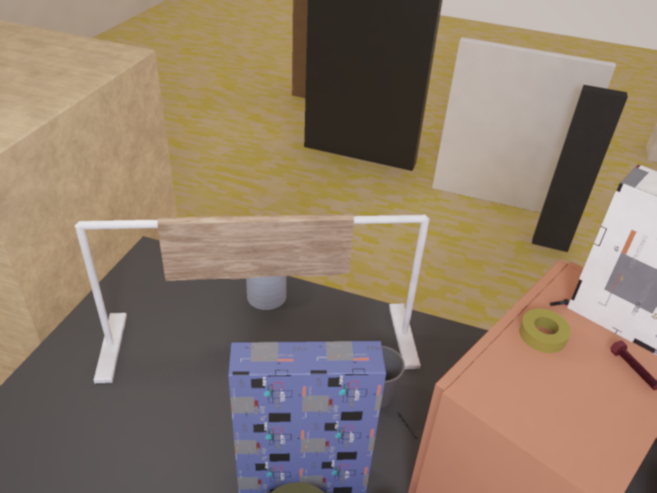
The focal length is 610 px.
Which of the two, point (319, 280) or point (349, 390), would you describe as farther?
point (319, 280)

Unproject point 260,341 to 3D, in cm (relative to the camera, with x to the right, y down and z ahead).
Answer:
(-12.8, 18.0, 116.2)

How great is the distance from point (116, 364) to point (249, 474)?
1.195ft

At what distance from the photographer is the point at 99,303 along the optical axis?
1050 millimetres

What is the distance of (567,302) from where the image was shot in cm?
86.9

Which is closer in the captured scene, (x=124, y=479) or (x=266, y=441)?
(x=266, y=441)

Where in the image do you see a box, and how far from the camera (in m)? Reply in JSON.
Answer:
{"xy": [305, 413], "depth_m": 0.796}

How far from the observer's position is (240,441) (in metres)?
0.827

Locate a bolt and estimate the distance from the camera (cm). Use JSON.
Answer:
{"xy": [633, 363], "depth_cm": 78.0}

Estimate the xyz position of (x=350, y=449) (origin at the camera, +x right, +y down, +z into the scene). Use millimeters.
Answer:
(30, 282, 854)

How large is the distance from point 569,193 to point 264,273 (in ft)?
6.345

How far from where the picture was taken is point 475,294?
2.521 m

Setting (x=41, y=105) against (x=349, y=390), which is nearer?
(x=349, y=390)

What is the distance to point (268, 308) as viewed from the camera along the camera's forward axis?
4.017 feet

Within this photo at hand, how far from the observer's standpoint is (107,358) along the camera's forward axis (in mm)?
1097

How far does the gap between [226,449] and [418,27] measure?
2.287 metres

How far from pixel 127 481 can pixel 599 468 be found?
26.19 inches

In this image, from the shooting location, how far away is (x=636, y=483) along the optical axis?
0.971 metres

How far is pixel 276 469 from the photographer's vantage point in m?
0.877
